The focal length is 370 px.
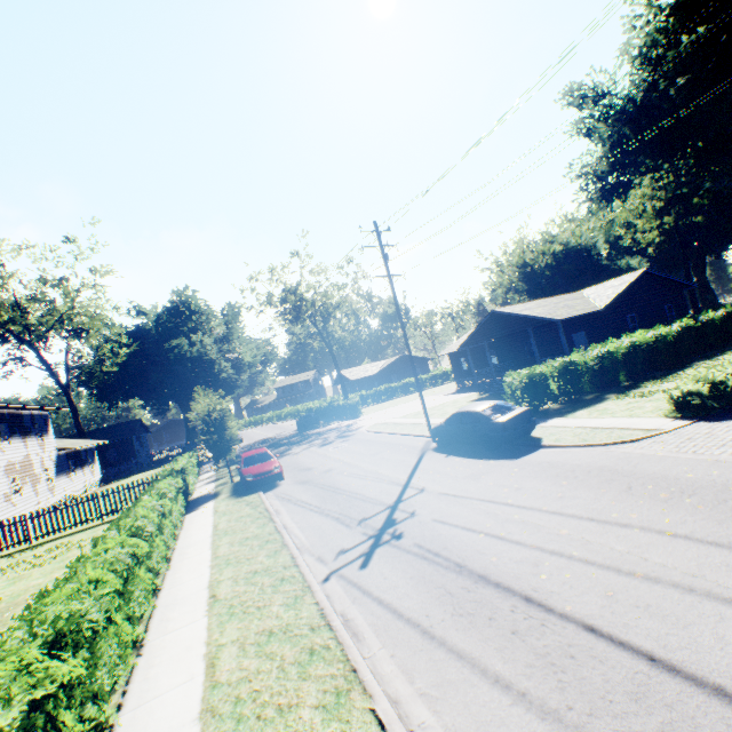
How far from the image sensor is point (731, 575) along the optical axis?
4918 millimetres

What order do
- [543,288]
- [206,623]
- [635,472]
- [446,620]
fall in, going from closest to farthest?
1. [446,620]
2. [206,623]
3. [635,472]
4. [543,288]

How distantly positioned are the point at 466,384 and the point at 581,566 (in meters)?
38.6

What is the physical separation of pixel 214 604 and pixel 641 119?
53.7 meters

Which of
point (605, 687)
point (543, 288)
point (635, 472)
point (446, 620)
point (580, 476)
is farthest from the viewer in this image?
point (543, 288)

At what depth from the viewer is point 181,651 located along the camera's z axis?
247 inches

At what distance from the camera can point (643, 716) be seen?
351 cm

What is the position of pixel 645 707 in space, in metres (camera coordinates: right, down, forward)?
(2.74, 3.35, 3.59)

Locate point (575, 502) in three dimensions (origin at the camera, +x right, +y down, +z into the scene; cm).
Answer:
(462, 301, 805)

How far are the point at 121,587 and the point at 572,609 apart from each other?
723cm

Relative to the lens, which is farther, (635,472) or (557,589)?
(635,472)

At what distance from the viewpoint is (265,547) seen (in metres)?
9.93

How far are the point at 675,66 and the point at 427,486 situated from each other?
42.8 meters

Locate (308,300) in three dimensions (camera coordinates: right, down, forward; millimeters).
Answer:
(-7516, -8558, 47625)

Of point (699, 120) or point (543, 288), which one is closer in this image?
point (699, 120)

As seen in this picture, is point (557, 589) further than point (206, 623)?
No

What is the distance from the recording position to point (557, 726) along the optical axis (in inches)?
143

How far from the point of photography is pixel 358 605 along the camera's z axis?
21.2 feet

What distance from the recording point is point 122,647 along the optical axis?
6.13m

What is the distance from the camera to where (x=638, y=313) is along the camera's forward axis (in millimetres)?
28266

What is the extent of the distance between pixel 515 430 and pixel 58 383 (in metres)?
50.1

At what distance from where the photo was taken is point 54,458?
29953mm

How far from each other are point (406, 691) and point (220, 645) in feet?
11.4
